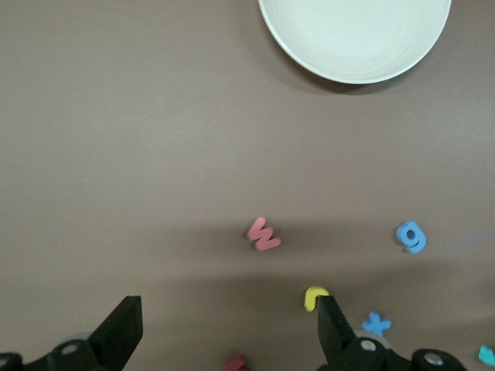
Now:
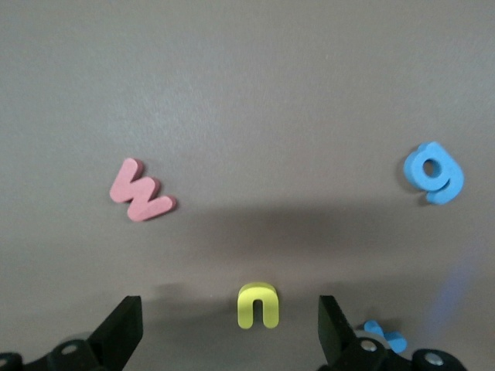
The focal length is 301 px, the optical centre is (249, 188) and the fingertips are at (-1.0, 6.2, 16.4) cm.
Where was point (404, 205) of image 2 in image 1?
[395, 252]
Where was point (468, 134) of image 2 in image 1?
[430, 218]
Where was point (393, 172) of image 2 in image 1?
[390, 235]
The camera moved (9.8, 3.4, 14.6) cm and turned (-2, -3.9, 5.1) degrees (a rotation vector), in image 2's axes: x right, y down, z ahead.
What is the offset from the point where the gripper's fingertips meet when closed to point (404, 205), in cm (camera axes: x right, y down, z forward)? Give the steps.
Same point in image 1: (395, 252)
Lens distortion: small
Corrected for the turn = (395, 252) rotated by (2, 3.9, -5.1) degrees = (425, 229)
Parallax in y = 229 - 205 = 24 px
Pixels from centre = 229 - 188 = 41 px
Depth = (focal length * move down - pixels from centre * move ahead) / parallax = (301 * 3.4 - 41 * 14.6) / 24 = (1023.4 - 598.6) / 24 = 424.8 / 24 = 17.7 cm
Right of the camera = (x - centre x) * depth / focal length = (404 - 249) * 17.7 / 301 = 9.1 cm
Down from the camera = (y - centre y) * depth / focal length = (205 - 188) * 17.7 / 301 = 1.0 cm
Offset = (right, down, depth) - fingertips = (9.1, 1.0, 17.7) - (-1.0, 6.2, 16.4) = (10.1, -5.2, 1.3) cm
Between the fingers? no
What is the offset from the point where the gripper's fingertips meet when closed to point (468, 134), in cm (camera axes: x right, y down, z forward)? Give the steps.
Same point in image 1: (430, 218)
Lens distortion: small
Corrected for the turn = (430, 218) rotated by (2, 3.9, -5.1) degrees = (460, 191)
Parallax in y = 191 - 134 = 57 px
Pixels from centre = 191 - 188 = 3 px
Depth = (focal length * move down - pixels from centre * move ahead) / parallax = (301 * 3.4 - 3 * 14.6) / 57 = (1023.4 - 43.8) / 57 = 979.6 / 57 = 17.2 cm
Right of the camera ~ 12.7 cm
Down from the camera ~ -3.1 cm
Offset = (right, down, depth) - fingertips = (12.7, -3.1, 17.2) - (-1.0, 6.2, 16.4) = (13.7, -9.3, 0.8) cm
Between the fingers? no
